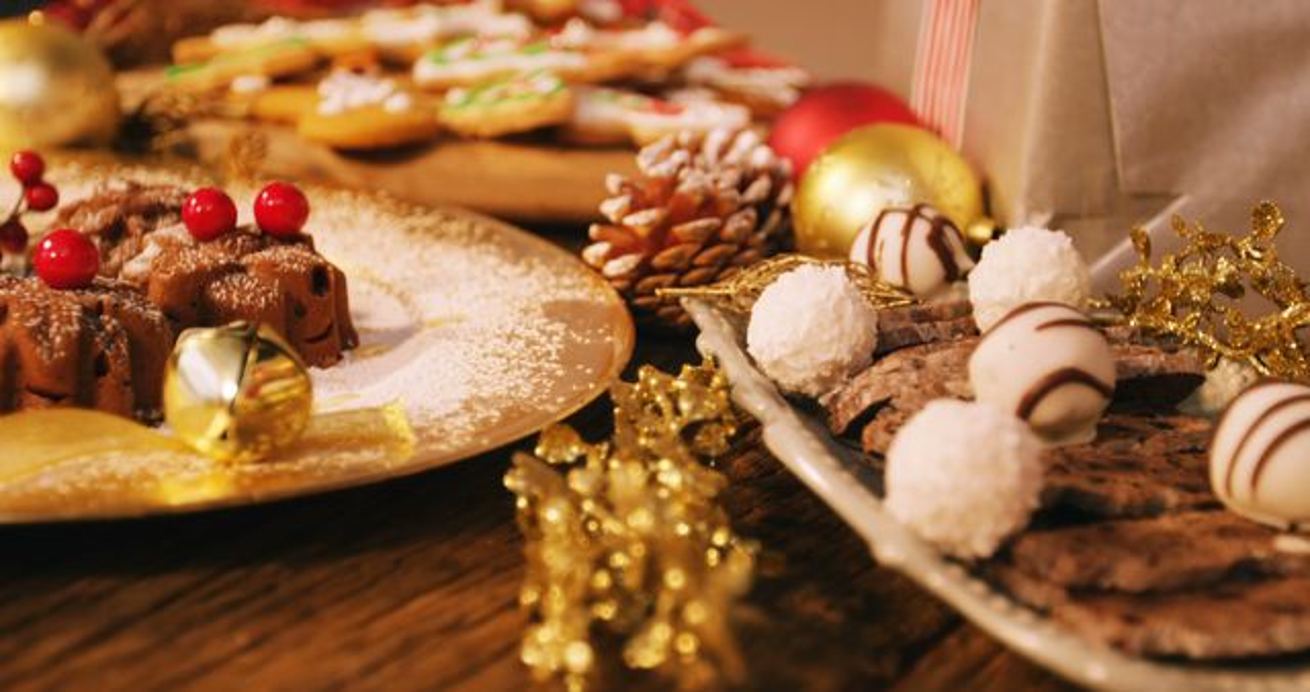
(1) What's the grasp width for the pine cone seen at (690, 218)? No need to be exact.
Solution: Approximately 6 centimeters
(2) What's the grasp width for the white coconut truffle seen at (965, 476)? No need to be exact.
Solution: Approximately 3 centimeters
(3) Which of these is closer to the viewer: the white coconut truffle seen at (965, 476) or the pine cone seen at (690, 218)?
Solution: The white coconut truffle
(4) Can you tell how far the gold ornament ball seen at (879, 185) is from the camera? No need to be exact.
Solution: Approximately 60 centimeters
